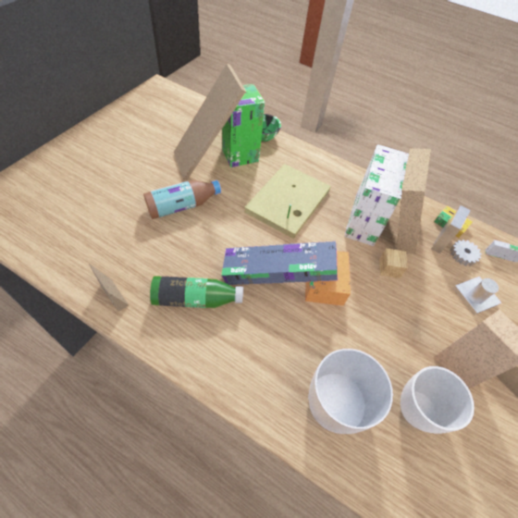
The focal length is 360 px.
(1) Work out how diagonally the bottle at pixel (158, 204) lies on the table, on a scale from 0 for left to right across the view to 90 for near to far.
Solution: about 26°
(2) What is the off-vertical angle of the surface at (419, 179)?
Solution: about 71°
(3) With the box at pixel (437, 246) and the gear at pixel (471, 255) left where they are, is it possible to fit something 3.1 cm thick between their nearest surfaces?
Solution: no
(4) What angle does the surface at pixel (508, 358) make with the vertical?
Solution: about 0°
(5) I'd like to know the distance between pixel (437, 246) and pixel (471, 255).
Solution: about 7.1 cm
